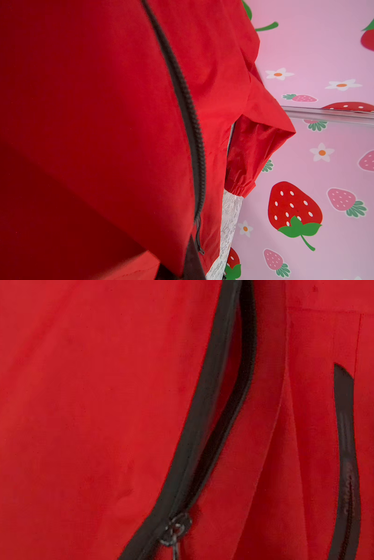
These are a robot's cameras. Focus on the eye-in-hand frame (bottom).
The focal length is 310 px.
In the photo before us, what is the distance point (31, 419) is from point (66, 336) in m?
0.030

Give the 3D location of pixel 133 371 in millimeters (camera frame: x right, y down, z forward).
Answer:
(-19, -15, 108)

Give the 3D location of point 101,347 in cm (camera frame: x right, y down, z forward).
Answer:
(-3.1, -2.4, 11.0)

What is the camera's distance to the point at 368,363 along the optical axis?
189 mm

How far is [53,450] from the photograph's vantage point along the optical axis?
0.337ft

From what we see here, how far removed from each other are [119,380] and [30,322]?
0.040 metres

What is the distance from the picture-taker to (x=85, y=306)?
113mm

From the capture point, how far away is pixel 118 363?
0.108 m

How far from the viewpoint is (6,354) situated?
0.110 metres

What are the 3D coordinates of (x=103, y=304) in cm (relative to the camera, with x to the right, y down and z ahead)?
(-3.1, -3.9, 11.3)

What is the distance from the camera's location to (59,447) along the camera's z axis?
0.103 metres

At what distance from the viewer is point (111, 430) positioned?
105mm

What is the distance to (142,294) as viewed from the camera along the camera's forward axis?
113 mm

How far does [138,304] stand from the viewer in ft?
0.368
